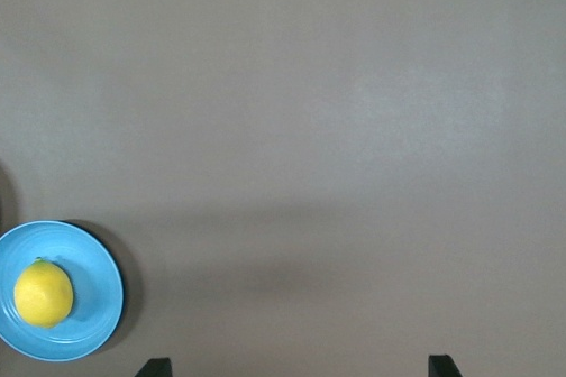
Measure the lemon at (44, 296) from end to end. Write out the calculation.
True size ≈ 8.0 cm
Edges: (21, 273), (66, 317)
Size in the image = √((66 − 21)² + (317 − 273)²) = 63 px
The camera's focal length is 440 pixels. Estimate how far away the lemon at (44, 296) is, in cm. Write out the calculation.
Distance = focal length × true size ÷ size in the image = 440 × 8.0 ÷ 63 = 55.9 cm
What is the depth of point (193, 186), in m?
0.595
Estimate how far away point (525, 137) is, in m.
0.570
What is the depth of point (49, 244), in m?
0.603
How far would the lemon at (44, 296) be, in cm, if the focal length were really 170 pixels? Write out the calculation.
Distance = focal length × true size ÷ size in the image = 170 × 8.0 ÷ 63 = 21.6 cm
